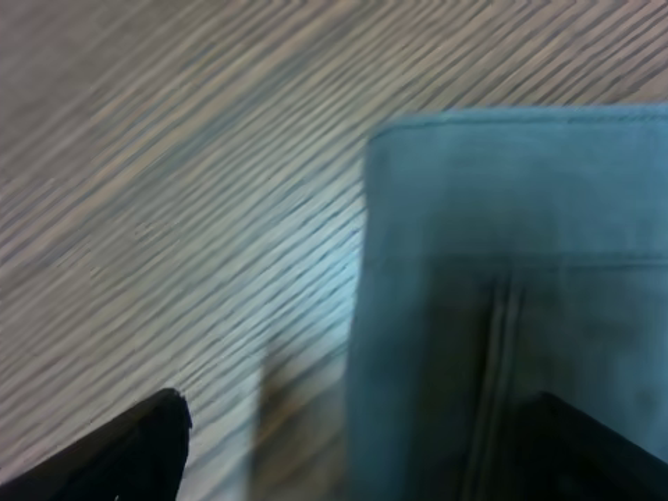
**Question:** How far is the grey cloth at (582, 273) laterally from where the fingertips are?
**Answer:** Best guess: 5.8 centimeters to the right.

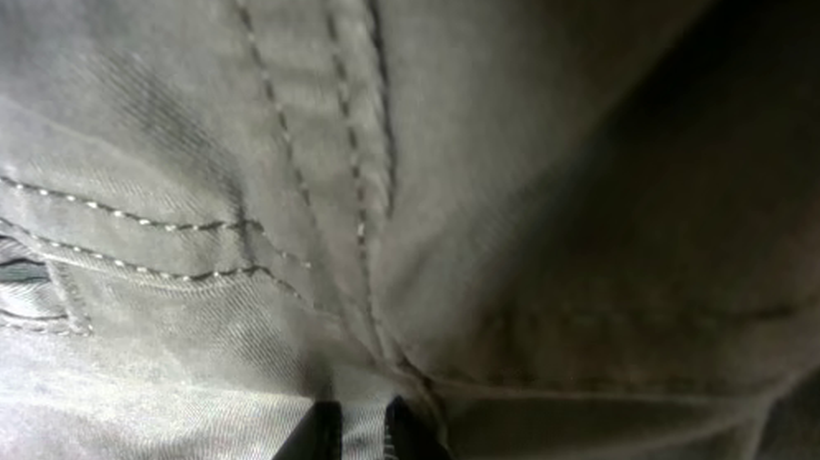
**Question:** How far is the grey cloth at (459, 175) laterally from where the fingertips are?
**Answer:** Best guess: 1.3 centimeters to the right.

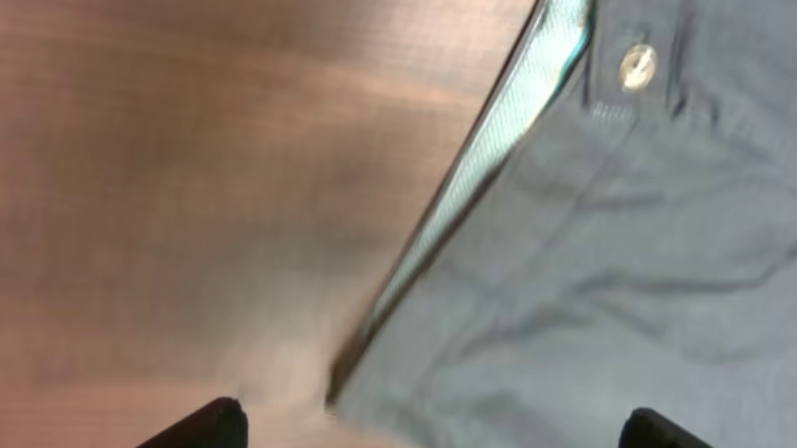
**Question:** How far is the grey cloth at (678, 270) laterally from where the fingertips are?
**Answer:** Best guess: 12.5 centimeters to the right.

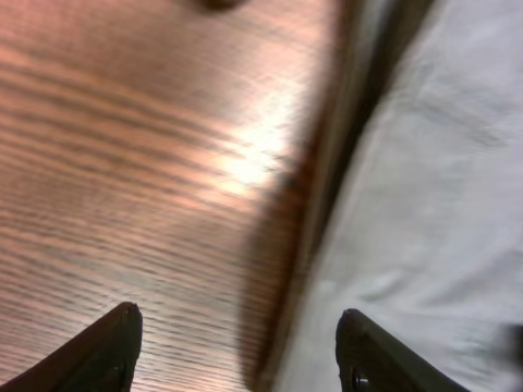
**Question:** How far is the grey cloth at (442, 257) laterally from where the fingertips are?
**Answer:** Best guess: 9.4 centimeters to the right.

